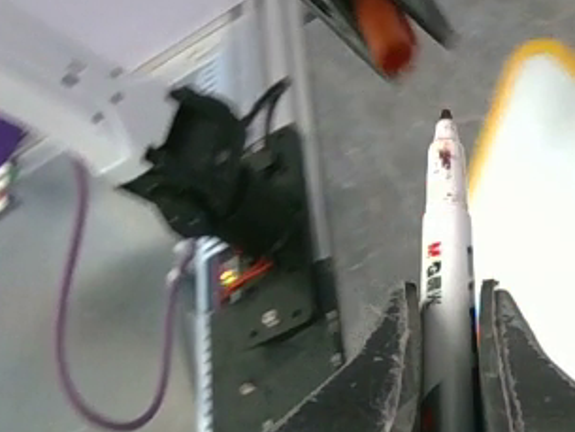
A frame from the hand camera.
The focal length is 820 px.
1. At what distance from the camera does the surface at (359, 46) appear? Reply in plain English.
Around 23.5cm.
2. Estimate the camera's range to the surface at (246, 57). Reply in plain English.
Around 82.9cm.
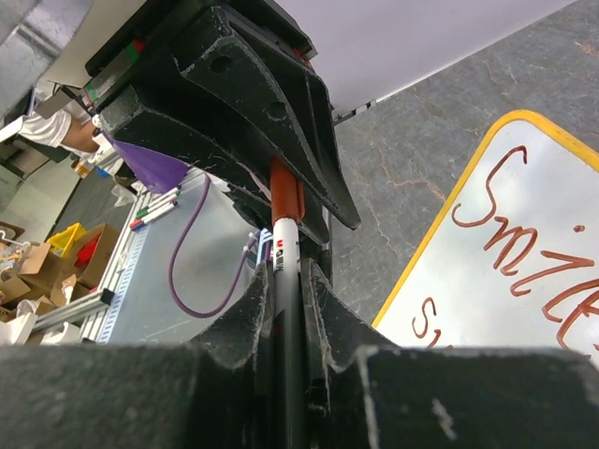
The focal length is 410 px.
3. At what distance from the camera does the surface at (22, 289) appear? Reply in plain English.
Around 252.6cm.
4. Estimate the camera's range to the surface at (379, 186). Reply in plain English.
Around 57.2cm.
